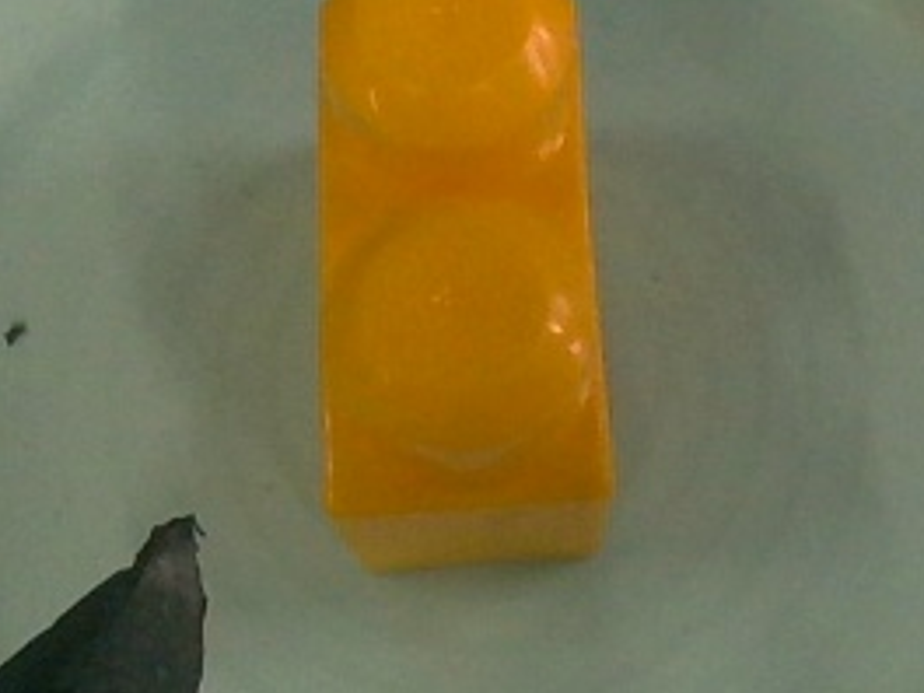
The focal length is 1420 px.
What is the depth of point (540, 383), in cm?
14.0
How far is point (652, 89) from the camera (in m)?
0.211
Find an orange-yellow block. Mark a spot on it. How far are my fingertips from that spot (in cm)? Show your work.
Where the fingertips would meet: pixel (766, 625), depth ≈ 10.0 cm
Orange-yellow block: pixel (460, 334), depth ≈ 13.8 cm
Ahead = object depth − fingertip depth = 13.8 − 10.0 = 3.8 cm
Right of the fingertips ≈ -2.7 cm
Down from the fingertips ≈ -2.0 cm
Total distance = √(ahead² + right² + down²) = √(3.8² + (-2.7)² + (-2.0)²) = 5.1 cm
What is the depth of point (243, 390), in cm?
19.1
